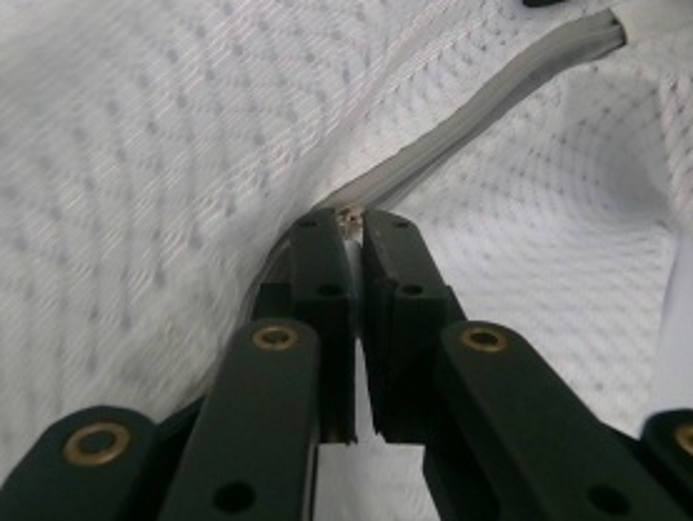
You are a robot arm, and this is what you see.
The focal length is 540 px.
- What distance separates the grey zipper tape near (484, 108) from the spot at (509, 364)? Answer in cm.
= 10
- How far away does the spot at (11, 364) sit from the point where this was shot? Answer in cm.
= 8
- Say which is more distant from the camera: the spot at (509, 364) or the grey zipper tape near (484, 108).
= grey zipper tape near (484, 108)
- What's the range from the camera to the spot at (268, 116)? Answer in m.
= 0.12
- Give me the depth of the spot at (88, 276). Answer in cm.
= 9
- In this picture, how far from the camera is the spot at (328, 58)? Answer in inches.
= 5
